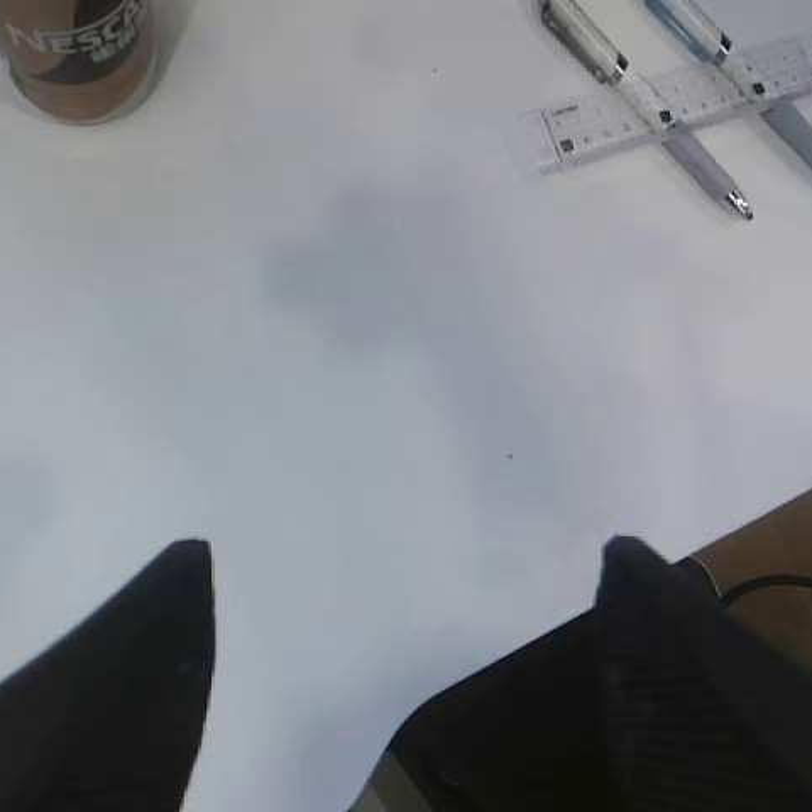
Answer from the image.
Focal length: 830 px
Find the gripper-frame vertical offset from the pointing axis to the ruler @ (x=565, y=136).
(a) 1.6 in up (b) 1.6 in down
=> a
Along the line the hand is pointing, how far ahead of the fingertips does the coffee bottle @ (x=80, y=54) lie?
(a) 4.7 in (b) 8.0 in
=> b
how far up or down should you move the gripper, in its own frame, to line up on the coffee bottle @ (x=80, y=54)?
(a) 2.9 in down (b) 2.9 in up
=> b
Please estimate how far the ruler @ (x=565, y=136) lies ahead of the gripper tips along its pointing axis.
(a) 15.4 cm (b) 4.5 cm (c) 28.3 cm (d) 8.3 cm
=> c
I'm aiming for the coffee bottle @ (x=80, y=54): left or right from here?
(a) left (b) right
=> a
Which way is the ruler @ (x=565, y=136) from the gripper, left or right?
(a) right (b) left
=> a
